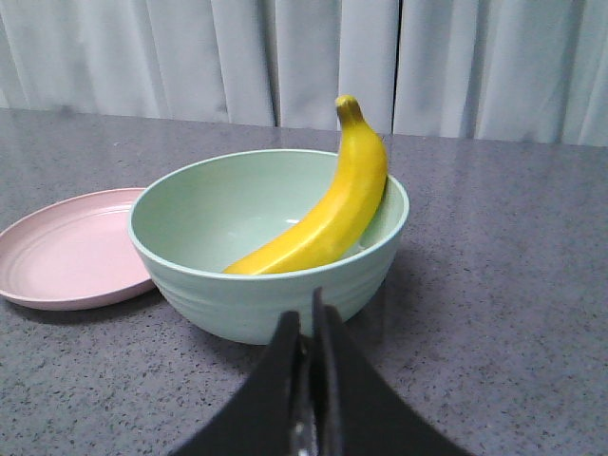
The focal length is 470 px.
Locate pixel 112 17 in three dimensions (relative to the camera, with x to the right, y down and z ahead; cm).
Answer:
(-31.7, -33.5, 79.3)

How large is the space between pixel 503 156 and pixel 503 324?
36.0 centimetres

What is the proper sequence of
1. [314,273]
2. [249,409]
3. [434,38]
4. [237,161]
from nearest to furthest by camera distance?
[249,409], [314,273], [237,161], [434,38]

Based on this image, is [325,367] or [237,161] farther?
[237,161]

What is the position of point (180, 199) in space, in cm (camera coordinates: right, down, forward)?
(-10.1, -1.5, 38.9)

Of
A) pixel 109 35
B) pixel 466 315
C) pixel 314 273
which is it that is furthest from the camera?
pixel 109 35

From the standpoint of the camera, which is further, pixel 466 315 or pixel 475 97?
pixel 475 97

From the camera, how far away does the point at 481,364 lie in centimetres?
32.1

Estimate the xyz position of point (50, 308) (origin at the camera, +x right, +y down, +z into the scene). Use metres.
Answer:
(-0.192, 0.070, 0.363)

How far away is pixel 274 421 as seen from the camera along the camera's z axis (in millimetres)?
69

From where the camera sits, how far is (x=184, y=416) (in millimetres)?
292

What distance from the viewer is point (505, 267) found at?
419mm

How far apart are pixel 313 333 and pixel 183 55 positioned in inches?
30.13

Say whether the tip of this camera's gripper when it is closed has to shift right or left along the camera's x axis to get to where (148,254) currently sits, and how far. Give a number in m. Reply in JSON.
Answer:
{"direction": "left", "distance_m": 0.093}

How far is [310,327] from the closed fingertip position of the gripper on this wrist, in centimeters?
1.8

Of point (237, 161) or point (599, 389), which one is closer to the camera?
point (599, 389)

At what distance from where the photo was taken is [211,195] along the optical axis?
1.353ft

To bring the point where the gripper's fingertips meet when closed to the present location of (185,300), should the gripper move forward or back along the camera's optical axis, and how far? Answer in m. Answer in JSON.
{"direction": "forward", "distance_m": 0.165}

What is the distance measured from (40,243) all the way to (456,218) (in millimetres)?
425

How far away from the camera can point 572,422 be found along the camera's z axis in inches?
11.01

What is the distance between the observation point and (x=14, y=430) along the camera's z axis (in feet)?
0.943

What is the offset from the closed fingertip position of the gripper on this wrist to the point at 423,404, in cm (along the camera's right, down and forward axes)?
(7.3, 8.5, 17.7)

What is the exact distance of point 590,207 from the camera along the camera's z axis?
51.2 centimetres

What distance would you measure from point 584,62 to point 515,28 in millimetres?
105

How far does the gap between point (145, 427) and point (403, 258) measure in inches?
10.14

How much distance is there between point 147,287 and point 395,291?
0.204 meters

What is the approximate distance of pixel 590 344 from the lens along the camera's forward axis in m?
0.334
